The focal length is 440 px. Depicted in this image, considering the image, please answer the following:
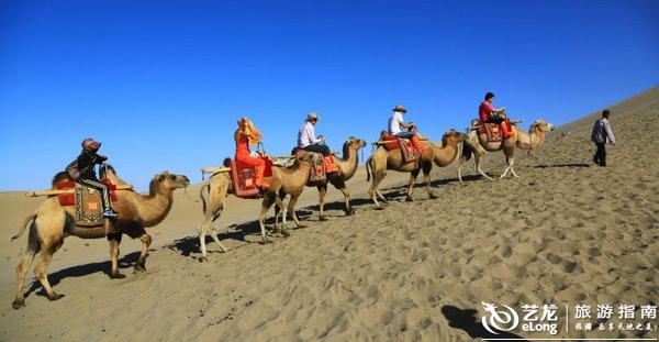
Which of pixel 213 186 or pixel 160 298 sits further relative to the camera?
pixel 213 186

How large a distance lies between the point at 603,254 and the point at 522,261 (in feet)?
3.90

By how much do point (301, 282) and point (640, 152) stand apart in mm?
14829

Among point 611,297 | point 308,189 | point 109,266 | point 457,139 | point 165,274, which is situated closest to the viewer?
point 611,297

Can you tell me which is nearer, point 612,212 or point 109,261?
point 612,212

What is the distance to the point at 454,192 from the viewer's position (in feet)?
45.4

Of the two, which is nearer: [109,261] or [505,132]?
[109,261]

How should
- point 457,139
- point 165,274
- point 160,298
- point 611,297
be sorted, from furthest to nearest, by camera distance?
point 457,139, point 165,274, point 160,298, point 611,297

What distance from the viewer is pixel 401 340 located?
5.16 m

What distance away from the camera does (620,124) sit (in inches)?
1046

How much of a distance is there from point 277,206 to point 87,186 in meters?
4.92

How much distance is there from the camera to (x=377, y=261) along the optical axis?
303 inches

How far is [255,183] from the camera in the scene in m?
10.9

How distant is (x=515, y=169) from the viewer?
1730cm

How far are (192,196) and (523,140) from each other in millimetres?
24601

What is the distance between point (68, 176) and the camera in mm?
9344

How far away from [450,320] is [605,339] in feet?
5.34

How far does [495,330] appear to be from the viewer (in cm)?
511

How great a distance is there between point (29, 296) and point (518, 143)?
1565 centimetres

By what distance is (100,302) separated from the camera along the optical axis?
8859mm

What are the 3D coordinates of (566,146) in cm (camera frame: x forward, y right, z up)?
(2219, 1183, 121)

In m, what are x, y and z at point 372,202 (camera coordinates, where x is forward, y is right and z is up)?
(15.20, 1.49, -1.09)

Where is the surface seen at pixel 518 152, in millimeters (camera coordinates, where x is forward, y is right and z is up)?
(26719, 11405, 1124)
